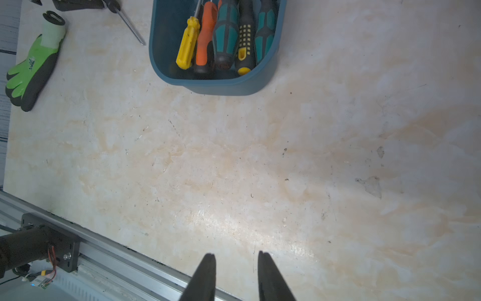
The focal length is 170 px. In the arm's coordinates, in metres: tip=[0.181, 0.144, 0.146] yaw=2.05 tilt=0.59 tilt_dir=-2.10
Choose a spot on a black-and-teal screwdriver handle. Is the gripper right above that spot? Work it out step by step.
Black-and-teal screwdriver handle: pixel (266, 21)
Spot straight below the gripper: (273, 203)
Error right in the image ≈ -0.004 m
Error up in the image ≈ 0.206 m
Image right, in the arm's axes = (cos(yaw), sin(yaw)) = (cos(2.05), sin(2.05)) = (-0.461, 0.887)
Image up, in the arm's axes = (-sin(yaw), cos(yaw)) = (-0.887, -0.461)
Move = error right · image right + error up · image up = -0.004 · (-0.461, 0.887) + 0.206 · (-0.887, -0.461) = (-0.181, -0.099) m
Goal = tip + move = (0.181, 0.144) + (-0.181, -0.099) = (0.000, 0.045) m
Length of the move = √((-0.181)² + (-0.099)²) = 0.206 m
Lined up (within 0.02 m)? 0.206 ≥ 0.02, so no
